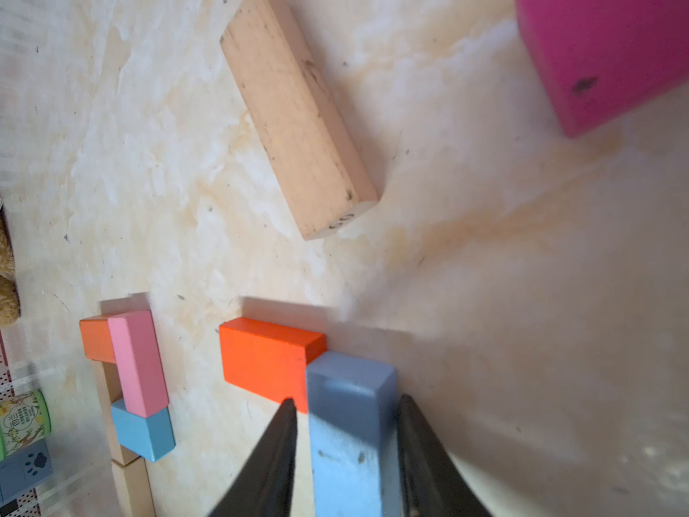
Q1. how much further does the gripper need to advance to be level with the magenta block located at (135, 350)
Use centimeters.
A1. 7.1 cm

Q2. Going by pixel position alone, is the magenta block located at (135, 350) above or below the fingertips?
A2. above

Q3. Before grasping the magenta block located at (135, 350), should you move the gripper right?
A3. no

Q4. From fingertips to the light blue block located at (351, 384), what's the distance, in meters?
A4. 0.015 m

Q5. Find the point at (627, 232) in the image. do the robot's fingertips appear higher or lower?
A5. lower

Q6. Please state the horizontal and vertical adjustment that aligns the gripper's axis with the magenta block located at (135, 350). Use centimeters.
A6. 12.7 cm left; 4.1 cm down

